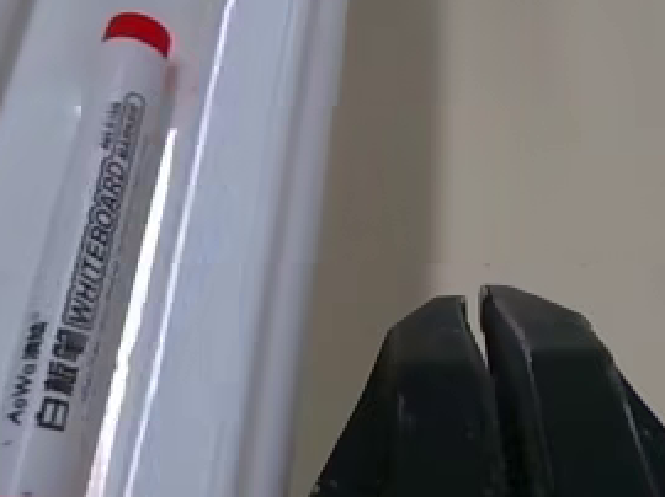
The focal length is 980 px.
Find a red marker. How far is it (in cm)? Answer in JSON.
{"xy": [33, 481], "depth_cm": 14.6}
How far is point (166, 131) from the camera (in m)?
0.186
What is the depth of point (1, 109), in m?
0.183
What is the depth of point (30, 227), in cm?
17.2
